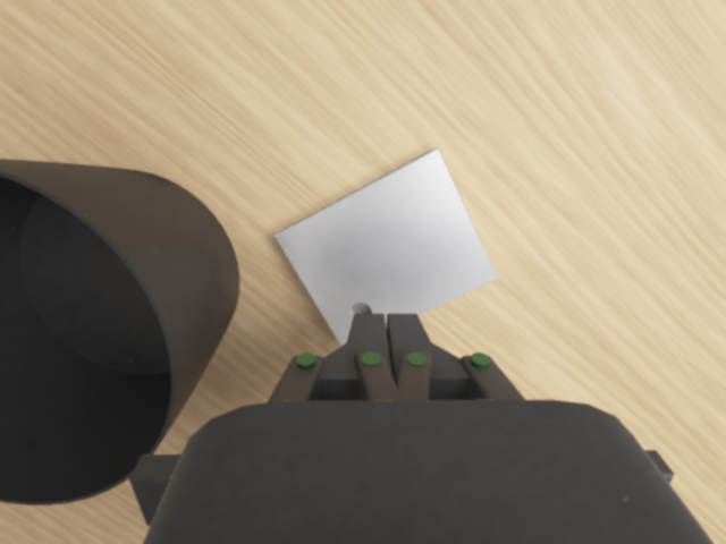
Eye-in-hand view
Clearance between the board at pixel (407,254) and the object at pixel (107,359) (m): 0.018
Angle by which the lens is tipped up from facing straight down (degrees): 17
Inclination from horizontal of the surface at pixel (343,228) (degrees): 0
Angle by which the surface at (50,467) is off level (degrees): 86
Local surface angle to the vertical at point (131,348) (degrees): 90
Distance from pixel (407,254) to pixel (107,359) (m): 0.127
